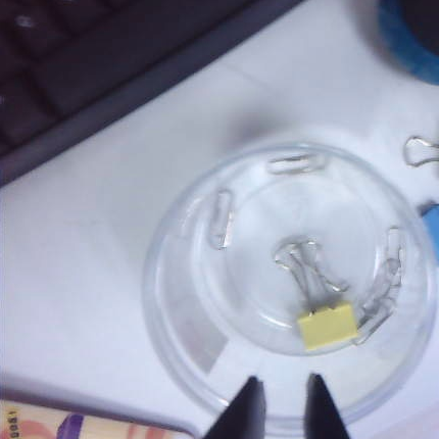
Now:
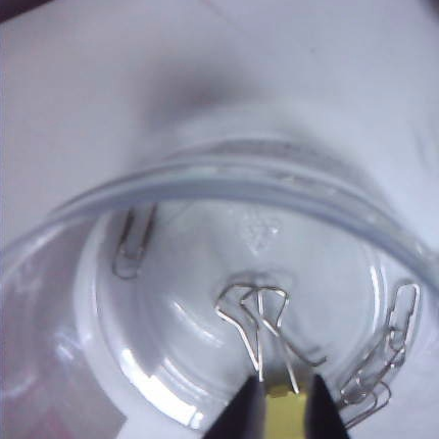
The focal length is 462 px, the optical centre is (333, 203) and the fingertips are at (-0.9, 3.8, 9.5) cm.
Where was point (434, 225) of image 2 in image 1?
[404, 187]
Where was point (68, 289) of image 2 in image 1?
[187, 262]
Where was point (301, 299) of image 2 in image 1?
[330, 249]
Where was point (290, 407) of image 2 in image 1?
[331, 316]
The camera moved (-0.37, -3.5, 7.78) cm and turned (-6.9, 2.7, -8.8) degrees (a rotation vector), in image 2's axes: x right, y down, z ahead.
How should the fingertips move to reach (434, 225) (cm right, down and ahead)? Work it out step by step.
Same point in image 1: (404, 187)
Lens distortion: small
With the camera's turn undone = (404, 187) rotated by (6.9, -2.7, 8.8) degrees = (388, 141)
Disparity in y = 141 − 225 = -84 px
Pixels from centre = 141 − 203 = -62 px
Depth = (focal length × move down − pixels from centre × move ahead) / disparity = (462 × (-3.5) − (-62) × 7.78) / (-84) = (-1617 − (-482.36)) / (-84) = -1134.64 / (-84) = 13.5 cm
Right of the camera = (x − centre x) × depth / focal length = (434 − 333) × 13.5 / 462 = 3.0 cm
Down from the camera = (y − centre y) × depth / focal length = (225 − 203) × 13.5 / 462 = 0.6 cm
Offset = (right, down, depth) − fingertips = (3.0, 0.6, 13.5) − (-0.9, 3.8, 9.5) = (3.9, -3.2, 4.0) cm
If I closed now, would that point be between the fingertips? no
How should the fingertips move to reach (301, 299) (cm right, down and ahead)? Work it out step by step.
Same point in image 1: (330, 249)
Lens distortion: small
With the camera's turn undone = (330, 249) rotated by (6.9, -2.7, 8.8) degrees = (306, 191)
Disparity in y = 191 − 299 = -108 px
Pixels from centre = 191 − 203 = -12 px
Depth = (focal length × move down − pixels from centre × move ahead) / disparity = (462 × (-3.5) − (-12) × 7.78) / (-108) = (-1617 − (-93.36)) / (-108) = -1523.64 / (-108) = 14.1 cm
Right of the camera = (x − centre x) × depth / focal length = (301 − 333) × 14.1 / 462 = -1.0 cm
Down from the camera = (y − centre y) × depth / focal length = (299 − 203) × 14.1 / 462 = 2.9 cm
Offset = (right, down, depth) − fingertips = (-1.0, 2.9, 14.1) − (-0.9, 3.8, 9.5) = (-0.1, -0.9, 4.6) cm
If I closed now, would that point be between the fingertips? no
